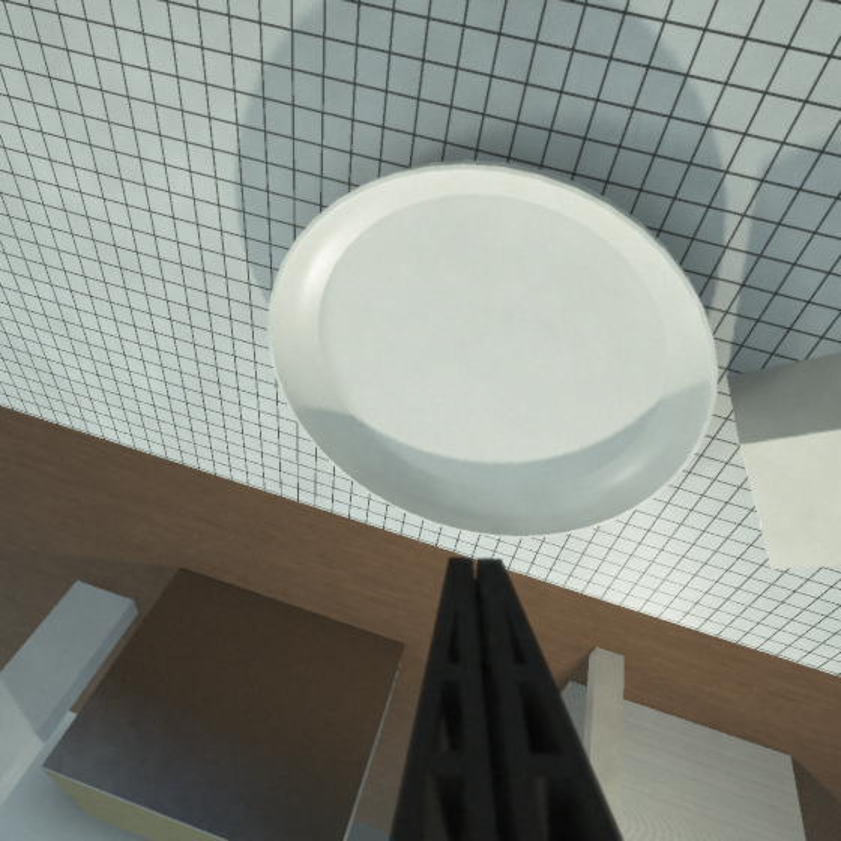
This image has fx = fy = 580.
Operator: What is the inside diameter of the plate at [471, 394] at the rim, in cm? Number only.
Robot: 20.9
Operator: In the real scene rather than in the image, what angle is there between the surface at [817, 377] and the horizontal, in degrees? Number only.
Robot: 90
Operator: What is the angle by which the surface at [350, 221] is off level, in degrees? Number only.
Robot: 35
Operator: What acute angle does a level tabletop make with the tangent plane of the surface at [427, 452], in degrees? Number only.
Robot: 0
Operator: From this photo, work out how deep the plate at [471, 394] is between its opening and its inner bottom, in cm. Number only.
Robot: 2.1
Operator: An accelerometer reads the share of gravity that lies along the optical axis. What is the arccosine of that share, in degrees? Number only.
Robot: 44
